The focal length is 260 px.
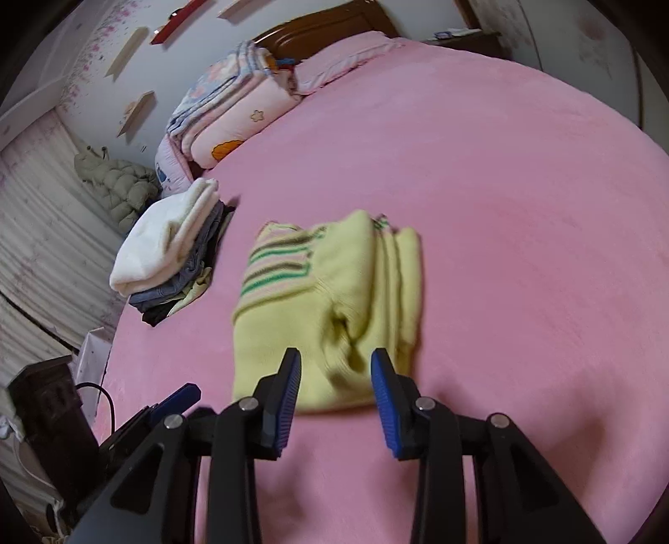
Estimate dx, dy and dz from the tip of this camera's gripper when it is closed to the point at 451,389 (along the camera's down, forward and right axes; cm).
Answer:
(3.1, 2.0, 7.7)

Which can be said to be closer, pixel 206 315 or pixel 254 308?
pixel 254 308

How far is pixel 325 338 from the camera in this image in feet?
0.578

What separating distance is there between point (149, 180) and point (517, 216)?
2291 millimetres

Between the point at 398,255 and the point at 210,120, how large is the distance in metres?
1.286

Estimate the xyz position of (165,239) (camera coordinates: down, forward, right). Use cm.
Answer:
(-9.0, 39.5, -31.4)

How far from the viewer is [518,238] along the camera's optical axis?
17.1cm

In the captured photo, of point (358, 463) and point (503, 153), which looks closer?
point (358, 463)

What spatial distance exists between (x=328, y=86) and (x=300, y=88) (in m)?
0.205

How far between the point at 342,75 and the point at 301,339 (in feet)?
4.454

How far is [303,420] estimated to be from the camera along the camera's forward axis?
0.191 m

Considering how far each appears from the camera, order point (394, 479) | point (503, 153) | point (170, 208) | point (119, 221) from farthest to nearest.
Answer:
point (119, 221)
point (170, 208)
point (503, 153)
point (394, 479)

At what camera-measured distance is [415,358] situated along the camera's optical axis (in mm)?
177

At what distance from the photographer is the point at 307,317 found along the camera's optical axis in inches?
7.42

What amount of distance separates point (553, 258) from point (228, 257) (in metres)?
0.483

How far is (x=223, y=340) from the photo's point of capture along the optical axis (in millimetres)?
315

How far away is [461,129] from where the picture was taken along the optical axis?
28.6 centimetres

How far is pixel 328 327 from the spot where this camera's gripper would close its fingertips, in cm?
5.2

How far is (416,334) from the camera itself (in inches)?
7.21

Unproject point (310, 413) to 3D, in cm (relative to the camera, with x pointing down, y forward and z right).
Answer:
(10.2, 19.2, -2.0)

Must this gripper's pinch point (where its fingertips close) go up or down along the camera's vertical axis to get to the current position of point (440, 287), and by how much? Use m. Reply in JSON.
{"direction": "up", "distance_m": 0.037}

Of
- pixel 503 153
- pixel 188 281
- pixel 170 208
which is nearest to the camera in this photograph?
pixel 503 153

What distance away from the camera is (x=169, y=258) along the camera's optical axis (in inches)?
15.69

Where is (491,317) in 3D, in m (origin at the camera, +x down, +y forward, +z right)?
(0.021, 0.158, 0.112)

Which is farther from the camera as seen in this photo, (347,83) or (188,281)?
(347,83)

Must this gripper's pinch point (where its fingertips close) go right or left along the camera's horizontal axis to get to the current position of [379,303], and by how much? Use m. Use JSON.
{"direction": "right", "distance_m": 0.033}

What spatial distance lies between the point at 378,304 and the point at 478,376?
9.1cm
